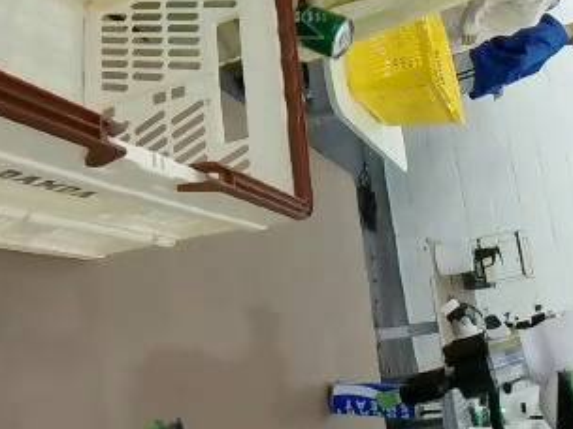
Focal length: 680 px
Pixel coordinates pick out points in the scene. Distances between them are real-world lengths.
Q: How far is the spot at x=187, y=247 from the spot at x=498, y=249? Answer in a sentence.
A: They're about 2.4 metres apart.
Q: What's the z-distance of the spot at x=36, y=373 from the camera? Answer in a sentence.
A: It's 0.5 metres away.
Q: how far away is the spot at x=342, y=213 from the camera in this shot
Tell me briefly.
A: Somewhere near 1.2 metres.
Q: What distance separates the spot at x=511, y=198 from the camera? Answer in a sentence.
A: It's roughly 4.3 metres from the lens.
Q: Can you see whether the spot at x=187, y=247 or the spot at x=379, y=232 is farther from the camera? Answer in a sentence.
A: I think the spot at x=379, y=232.
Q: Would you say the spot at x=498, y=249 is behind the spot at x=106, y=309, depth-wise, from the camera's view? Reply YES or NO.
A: YES.
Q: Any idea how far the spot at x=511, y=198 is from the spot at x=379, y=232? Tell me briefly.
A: Roughly 0.9 metres.
